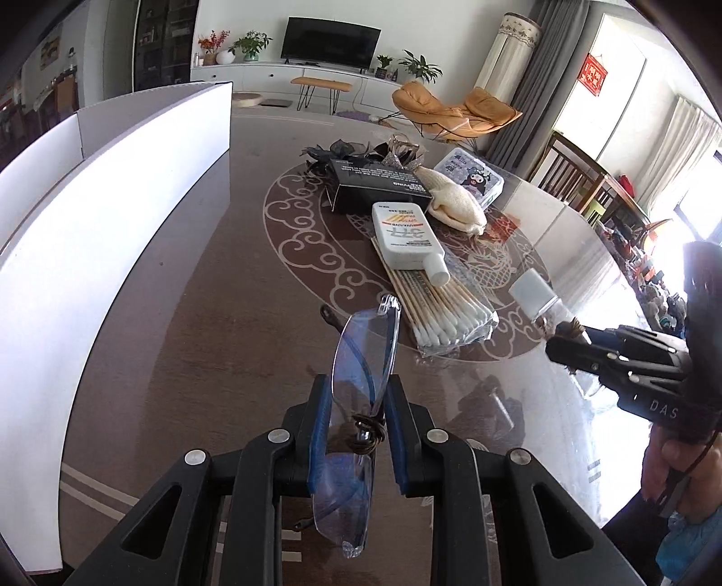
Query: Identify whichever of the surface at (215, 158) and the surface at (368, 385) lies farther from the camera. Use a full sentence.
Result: From the camera's viewpoint, the farther of the surface at (215, 158) and the surface at (368, 385) is the surface at (215, 158).
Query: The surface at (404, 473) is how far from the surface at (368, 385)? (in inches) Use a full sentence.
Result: The segment joining the surface at (368, 385) and the surface at (404, 473) has a length of 1.9 inches.
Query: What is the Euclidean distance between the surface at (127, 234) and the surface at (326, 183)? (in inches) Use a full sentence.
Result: A string stretched from the surface at (127, 234) to the surface at (326, 183) would measure 8.4 inches.
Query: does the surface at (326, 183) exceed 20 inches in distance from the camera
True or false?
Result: false
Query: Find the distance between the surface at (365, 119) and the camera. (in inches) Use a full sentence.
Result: From the look of it, the surface at (365, 119) is 72.6 inches from the camera.
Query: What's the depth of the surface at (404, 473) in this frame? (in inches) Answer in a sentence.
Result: The camera's distance to the surface at (404, 473) comes out to 2.6 inches.
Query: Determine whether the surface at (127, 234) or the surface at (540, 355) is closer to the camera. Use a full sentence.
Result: Of the surface at (127, 234) and the surface at (540, 355), the lower depth value goes to the surface at (127, 234).
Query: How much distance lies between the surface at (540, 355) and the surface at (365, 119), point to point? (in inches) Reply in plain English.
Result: Straight-line distance, the surface at (540, 355) to the surface at (365, 119): 89.8 inches.
